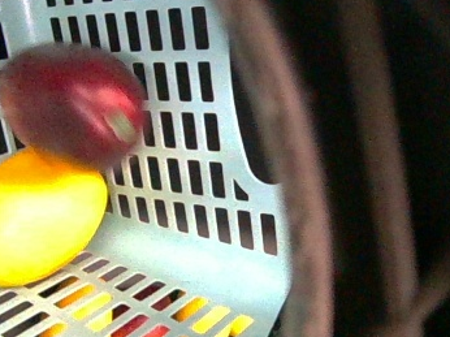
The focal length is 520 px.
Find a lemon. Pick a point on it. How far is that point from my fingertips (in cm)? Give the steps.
Where the fingertips would meet: pixel (324, 284), depth ≈ 10.2 cm
Lemon: pixel (35, 214), depth ≈ 27.4 cm
Forward = object depth − fingertip depth = 27.4 − 10.2 = 17.2 cm
Right of the fingertips ≈ -13.8 cm
Down from the fingertips ≈ -0.1 cm
Total distance = √(forward² + right² + down²) = √(17.2² + (-13.8)² + (-0.1)²) = 22.1 cm
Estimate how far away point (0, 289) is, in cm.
28.9
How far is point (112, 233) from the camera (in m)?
0.315
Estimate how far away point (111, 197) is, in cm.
31.6
